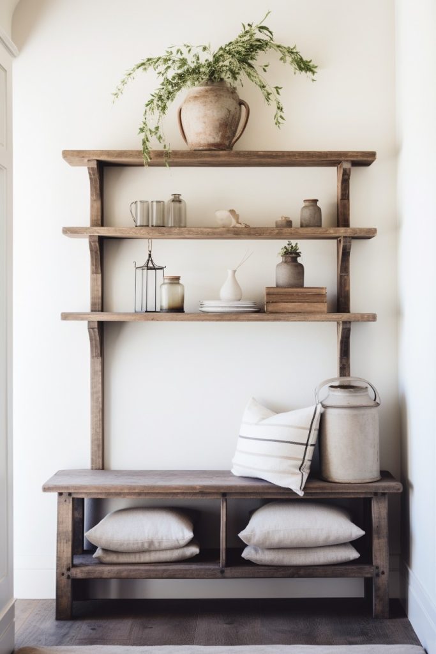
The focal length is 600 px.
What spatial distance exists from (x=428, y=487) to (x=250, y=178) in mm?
1580

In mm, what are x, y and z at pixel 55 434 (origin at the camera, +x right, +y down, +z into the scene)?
(-778, 514, 2871)

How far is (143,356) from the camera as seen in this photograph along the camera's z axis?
2873 mm

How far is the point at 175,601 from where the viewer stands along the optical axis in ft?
9.12

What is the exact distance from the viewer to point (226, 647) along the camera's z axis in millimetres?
2344

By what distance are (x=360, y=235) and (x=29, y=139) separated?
1618 millimetres

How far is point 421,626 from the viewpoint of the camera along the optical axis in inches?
94.7

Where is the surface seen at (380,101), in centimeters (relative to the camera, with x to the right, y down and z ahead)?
(77, -107, 285)

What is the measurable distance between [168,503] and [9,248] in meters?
1.37

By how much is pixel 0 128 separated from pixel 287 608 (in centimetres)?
237

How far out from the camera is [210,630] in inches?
98.4

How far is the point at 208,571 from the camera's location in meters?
2.53

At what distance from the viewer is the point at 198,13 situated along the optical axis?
9.30 ft

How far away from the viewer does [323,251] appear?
287cm

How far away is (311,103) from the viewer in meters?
2.85

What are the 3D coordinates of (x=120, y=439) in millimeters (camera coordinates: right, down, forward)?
(-466, 535, 2869)

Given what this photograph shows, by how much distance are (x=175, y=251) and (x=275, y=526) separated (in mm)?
1319

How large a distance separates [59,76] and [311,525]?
234 centimetres
